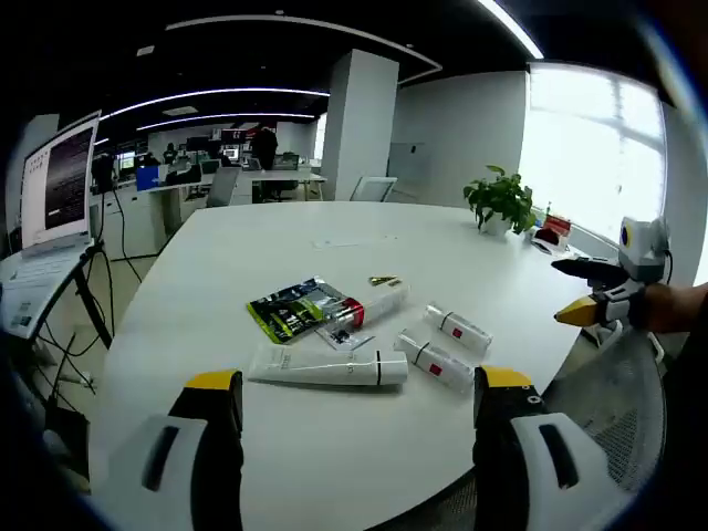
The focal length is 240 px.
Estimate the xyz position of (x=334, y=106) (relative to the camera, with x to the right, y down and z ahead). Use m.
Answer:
(-0.334, -2.124, 2.620)

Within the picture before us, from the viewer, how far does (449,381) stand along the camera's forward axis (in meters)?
0.25

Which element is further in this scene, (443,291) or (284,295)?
(443,291)

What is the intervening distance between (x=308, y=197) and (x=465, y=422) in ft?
12.08

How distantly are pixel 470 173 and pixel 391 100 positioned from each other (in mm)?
1462

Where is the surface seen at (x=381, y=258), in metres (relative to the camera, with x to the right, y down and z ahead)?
(0.055, -0.017, 0.599)

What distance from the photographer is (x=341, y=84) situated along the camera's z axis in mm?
2409

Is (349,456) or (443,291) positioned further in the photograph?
(443,291)

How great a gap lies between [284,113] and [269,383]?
22.221 feet

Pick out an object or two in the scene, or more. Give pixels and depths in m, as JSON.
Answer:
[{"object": "green packet", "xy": [290, 309], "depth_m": 0.363}, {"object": "white tube", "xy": [329, 366], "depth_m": 0.247}, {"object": "potted plant", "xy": [500, 200], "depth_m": 0.888}, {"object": "red-banded tube", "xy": [366, 309], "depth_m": 0.345}]

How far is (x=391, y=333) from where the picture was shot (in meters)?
0.34

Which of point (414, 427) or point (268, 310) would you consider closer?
point (414, 427)

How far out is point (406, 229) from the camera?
88.3 cm

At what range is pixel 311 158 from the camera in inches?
233.39

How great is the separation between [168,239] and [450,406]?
3.12 metres

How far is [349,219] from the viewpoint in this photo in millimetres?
906

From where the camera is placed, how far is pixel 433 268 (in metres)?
0.58

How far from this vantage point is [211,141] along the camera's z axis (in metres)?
4.00
